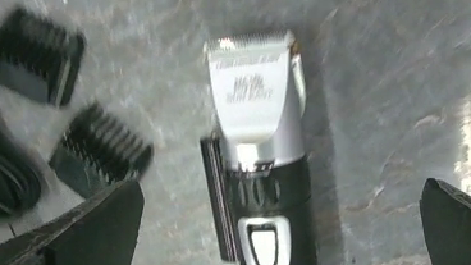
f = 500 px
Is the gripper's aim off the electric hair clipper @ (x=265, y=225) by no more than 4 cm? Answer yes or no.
no
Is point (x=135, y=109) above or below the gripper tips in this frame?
above
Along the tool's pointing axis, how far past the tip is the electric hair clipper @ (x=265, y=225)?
0.029 m
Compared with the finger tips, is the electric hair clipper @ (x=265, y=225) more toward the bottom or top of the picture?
bottom
